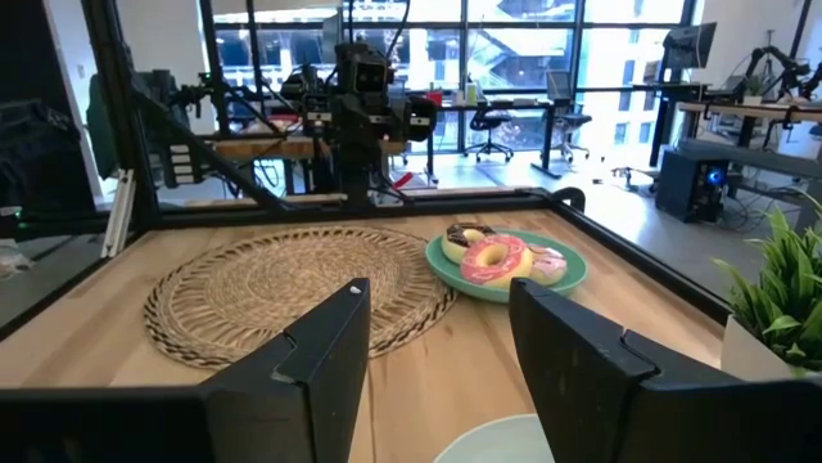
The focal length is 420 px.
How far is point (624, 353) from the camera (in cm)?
6.6
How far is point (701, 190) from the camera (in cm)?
288.1
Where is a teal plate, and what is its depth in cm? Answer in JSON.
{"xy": [446, 269], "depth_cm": 52.5}
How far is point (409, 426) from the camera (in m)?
0.31
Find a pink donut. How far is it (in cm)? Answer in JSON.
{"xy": [497, 259], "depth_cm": 49.6}
